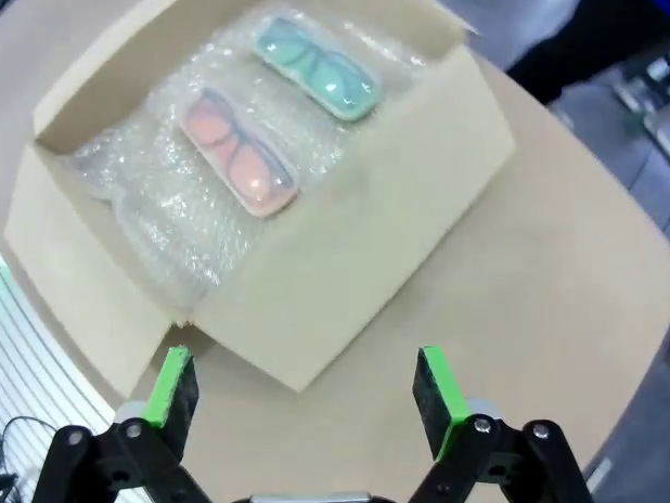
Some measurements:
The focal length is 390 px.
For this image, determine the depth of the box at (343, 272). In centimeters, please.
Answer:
Approximately 33 cm.
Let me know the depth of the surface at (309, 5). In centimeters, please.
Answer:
Approximately 41 cm.
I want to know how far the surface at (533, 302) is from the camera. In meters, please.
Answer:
Approximately 0.38 m.
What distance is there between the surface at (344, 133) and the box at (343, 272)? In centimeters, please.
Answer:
Approximately 15 cm.
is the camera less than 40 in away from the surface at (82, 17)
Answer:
Yes.
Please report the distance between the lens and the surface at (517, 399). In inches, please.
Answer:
Approximately 14 in.
